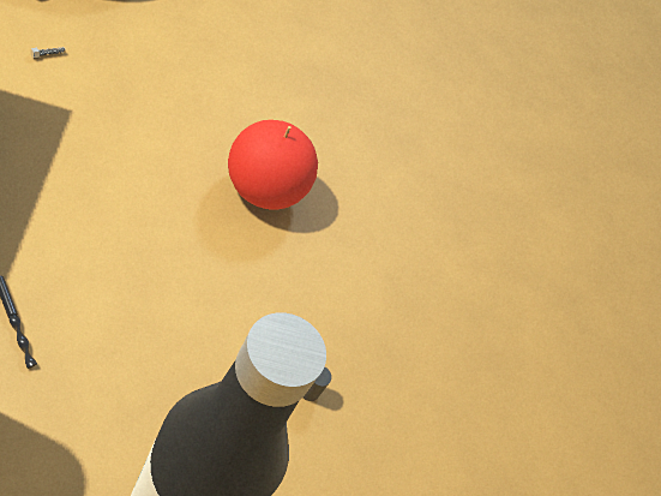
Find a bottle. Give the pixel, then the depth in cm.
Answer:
(224,444), 30.9 cm

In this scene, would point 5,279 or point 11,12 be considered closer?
point 5,279

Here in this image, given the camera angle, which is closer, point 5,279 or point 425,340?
point 5,279

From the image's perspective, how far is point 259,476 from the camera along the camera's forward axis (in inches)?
12.73

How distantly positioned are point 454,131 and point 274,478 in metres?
0.504

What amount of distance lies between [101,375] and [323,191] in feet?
0.822

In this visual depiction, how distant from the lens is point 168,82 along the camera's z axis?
66.7 centimetres

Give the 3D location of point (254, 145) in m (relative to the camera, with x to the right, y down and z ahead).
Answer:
(-0.056, -0.076, 0.577)

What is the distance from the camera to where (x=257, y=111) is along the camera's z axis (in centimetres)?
68.4

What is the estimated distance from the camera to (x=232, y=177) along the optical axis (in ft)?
1.950

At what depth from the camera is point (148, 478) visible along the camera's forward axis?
1.170 ft

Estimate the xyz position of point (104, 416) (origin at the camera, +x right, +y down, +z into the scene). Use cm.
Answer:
(-14.0, 10.4, 47.8)

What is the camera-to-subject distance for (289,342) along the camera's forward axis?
11.00 inches

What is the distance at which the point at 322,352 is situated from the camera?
0.282 m

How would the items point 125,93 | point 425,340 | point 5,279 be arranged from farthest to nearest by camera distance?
point 125,93 → point 425,340 → point 5,279

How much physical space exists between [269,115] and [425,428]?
1.003ft

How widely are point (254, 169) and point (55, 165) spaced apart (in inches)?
5.81

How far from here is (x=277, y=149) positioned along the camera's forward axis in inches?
22.64
